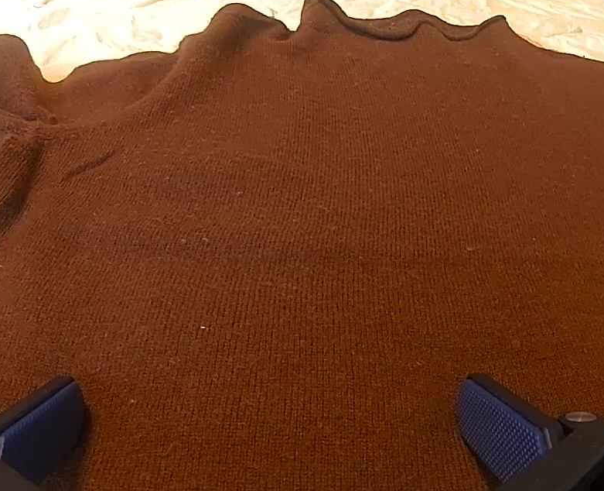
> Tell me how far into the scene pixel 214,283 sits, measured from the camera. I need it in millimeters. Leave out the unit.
188
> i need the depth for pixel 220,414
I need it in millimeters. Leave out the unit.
150
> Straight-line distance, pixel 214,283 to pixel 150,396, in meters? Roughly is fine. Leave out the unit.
0.05
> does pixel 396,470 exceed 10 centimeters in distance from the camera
yes
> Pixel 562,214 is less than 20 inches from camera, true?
yes
